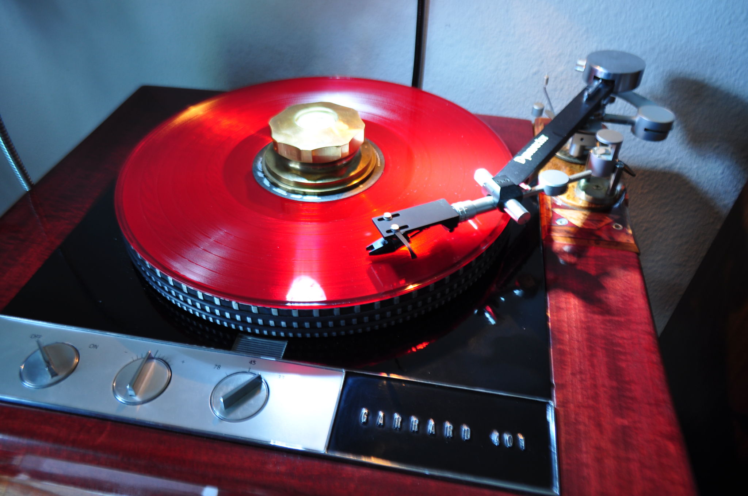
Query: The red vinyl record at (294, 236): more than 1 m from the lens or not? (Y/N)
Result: N
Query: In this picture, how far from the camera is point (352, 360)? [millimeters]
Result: 474
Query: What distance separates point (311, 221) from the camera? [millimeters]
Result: 523
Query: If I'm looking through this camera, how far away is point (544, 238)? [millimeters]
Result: 562
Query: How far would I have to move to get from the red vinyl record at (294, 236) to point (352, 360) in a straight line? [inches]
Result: 3.8
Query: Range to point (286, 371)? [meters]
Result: 0.461
